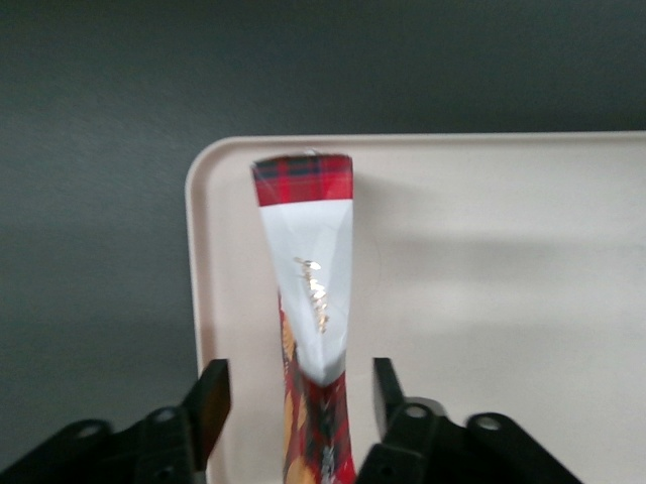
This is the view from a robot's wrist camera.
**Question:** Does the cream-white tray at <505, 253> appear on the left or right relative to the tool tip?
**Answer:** The cream-white tray at <505, 253>? right.

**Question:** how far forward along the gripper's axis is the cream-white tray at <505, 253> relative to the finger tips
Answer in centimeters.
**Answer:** About 11.2 centimeters along the axis.

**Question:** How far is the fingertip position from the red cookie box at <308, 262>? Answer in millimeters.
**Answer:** My estimate: 48 millimeters.

